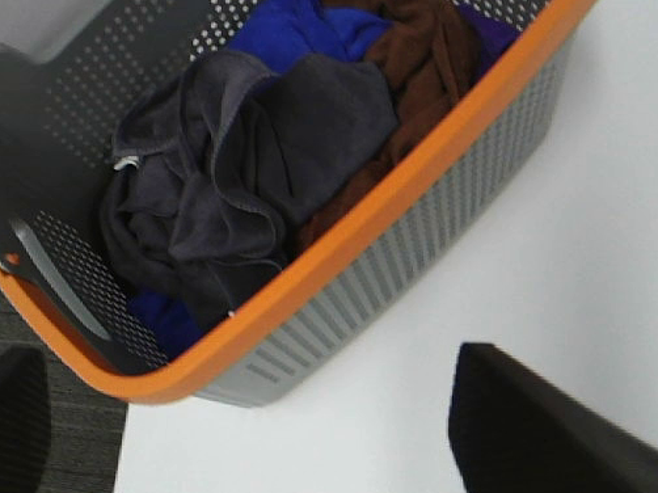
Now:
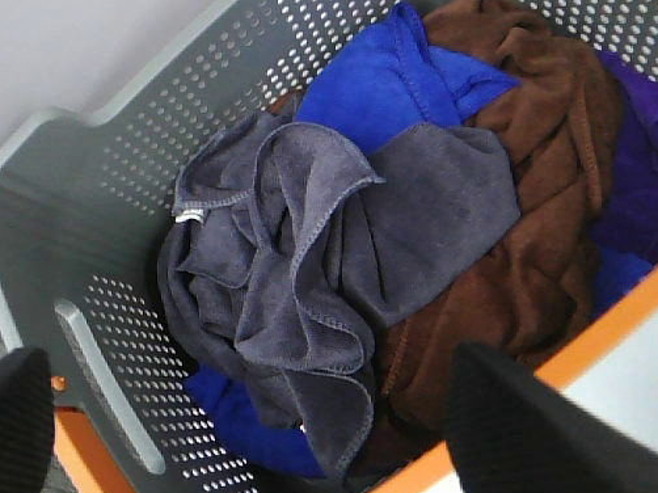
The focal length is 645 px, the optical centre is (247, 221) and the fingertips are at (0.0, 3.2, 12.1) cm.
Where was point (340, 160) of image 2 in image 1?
[246, 72]
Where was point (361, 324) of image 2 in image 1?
[273, 211]
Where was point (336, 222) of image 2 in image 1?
[249, 134]
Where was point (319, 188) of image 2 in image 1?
[230, 95]
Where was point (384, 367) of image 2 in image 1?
[296, 255]
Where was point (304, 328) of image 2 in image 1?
[225, 218]
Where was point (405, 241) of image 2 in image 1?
[306, 148]
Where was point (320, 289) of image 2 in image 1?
[238, 189]
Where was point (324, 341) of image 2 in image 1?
[242, 226]
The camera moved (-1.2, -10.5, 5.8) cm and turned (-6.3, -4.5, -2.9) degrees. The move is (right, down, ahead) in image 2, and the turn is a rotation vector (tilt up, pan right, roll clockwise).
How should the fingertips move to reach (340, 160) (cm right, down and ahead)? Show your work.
Same point in image 1: (246, 72)
Lens distortion: small
Corrected for the turn = (246, 72) rotated by (6.3, 4.5, 2.9) degrees = (307, -4)
Disparity in y = -4 − 160 = -164 px
Pixels from centre = -4 − 221 = -225 px
Depth = (focal length × move down − pixels from centre × move ahead) / disparity = (645 × (-10.5) − (-225) × 5.8) / (-164) = (-6772.5 − (-1305)) / (-164) = -5467.5 / (-164) = 33.3 cm
Right of the camera = (x − centre x) × depth / focal length = (340 − 247) × 33.3 / 645 = 4.8 cm
Down from the camera = (y − centre y) × depth / focal length = (160 − 221) × 33.3 / 645 = -3.1 cm
From the fingertips = (right, down, depth) − fingertips = (4.8, -3.1, 33.3) − (0.0, 3.2, 12.1) = (4.8, -6.3, 21.2) cm
Between the fingers? no
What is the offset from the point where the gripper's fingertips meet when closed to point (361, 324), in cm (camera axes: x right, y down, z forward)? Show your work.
Same point in image 1: (273, 211)
Lens distortion: small
Corrected for the turn = (273, 211) rotated by (6.3, 4.5, 2.9) degrees = (327, 142)
Disparity in y = 142 − 324 = -182 px
Pixels from centre = 142 − 221 = -79 px
Depth = (focal length × move down − pixels from centre × move ahead) / disparity = (645 × (-10.5) − (-79) × 5.8) / (-182) = (-6772.5 − (-458.2)) / (-182) = -6314.3 / (-182) = 34.7 cm
Right of the camera = (x − centre x) × depth / focal length = (361 − 247) × 34.7 / 645 = 6.1 cm
Down from the camera = (y − centre y) × depth / focal length = (324 − 221) × 34.7 / 645 = 5.5 cm
From the fingertips = (right, down, depth) − fingertips = (6.1, 5.5, 34.7) − (0.0, 3.2, 12.1) = (6.1, 2.3, 22.6) cm
Between the fingers? no
